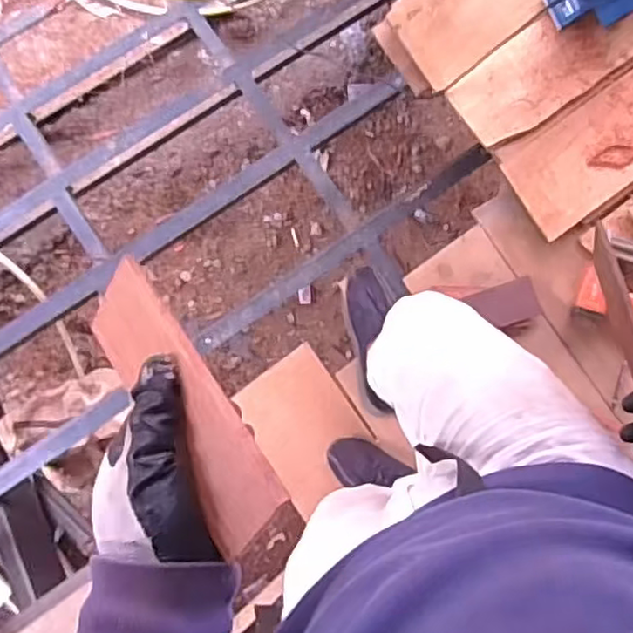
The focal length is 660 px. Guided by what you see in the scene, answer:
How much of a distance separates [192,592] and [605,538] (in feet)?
0.710

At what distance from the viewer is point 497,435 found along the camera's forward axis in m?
0.548

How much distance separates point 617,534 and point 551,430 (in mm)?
216

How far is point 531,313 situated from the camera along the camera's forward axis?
123.0cm

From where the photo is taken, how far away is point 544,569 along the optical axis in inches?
11.58

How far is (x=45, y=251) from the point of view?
1971 mm

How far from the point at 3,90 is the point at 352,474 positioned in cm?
151.3

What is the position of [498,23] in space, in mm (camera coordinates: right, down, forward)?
(359, -570, 1226)

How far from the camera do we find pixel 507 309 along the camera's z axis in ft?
4.058

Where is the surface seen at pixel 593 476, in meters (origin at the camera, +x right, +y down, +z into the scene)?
(0.219, 0.125, 0.499)

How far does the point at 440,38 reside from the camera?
4.054ft

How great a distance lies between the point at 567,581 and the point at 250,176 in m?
1.419

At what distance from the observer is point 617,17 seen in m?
1.179

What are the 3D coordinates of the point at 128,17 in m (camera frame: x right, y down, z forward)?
(-0.519, -0.864, 1.965)

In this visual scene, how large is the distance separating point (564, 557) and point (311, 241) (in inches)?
67.83

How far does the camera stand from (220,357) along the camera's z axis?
1.953m

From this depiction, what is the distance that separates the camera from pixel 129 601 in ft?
1.189
